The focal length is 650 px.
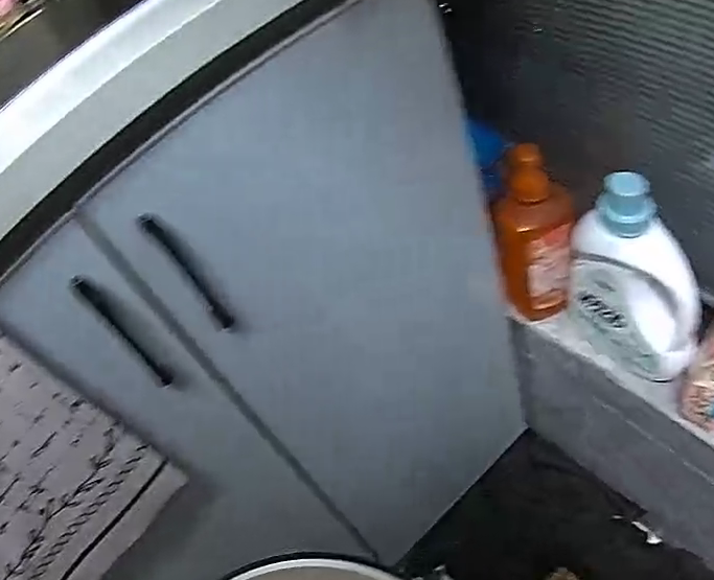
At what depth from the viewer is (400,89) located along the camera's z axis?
0.529m

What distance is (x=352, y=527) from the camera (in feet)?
2.574

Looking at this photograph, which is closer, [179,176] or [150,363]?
[179,176]

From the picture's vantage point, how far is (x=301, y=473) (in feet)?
2.161

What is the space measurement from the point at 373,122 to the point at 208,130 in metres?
0.152

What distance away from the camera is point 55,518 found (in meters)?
0.433

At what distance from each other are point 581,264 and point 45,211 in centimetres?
54.7

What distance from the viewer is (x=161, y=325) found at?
465 mm

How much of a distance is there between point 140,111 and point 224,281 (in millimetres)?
160

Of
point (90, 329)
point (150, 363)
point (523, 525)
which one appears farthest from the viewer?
point (523, 525)

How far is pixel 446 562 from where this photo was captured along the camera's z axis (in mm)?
974

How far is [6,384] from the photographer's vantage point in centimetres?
37.2

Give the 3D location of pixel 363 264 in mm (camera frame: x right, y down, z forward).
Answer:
(6, -23, 589)

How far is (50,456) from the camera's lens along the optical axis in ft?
1.353

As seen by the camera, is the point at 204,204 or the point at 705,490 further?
the point at 705,490

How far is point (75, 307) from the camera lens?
16.15 inches

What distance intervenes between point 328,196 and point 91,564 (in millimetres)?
365

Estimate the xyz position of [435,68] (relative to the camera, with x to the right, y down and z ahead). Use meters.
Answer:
(0.068, -0.198, 0.543)

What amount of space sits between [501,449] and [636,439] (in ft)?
0.852

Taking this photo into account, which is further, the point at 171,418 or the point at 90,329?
the point at 171,418

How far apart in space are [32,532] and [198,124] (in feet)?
1.060

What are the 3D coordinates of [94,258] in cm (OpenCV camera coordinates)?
(-17.3, -2.7, 40.7)

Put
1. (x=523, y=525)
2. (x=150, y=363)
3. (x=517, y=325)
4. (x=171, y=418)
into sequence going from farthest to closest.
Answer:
(x=523, y=525) → (x=517, y=325) → (x=171, y=418) → (x=150, y=363)
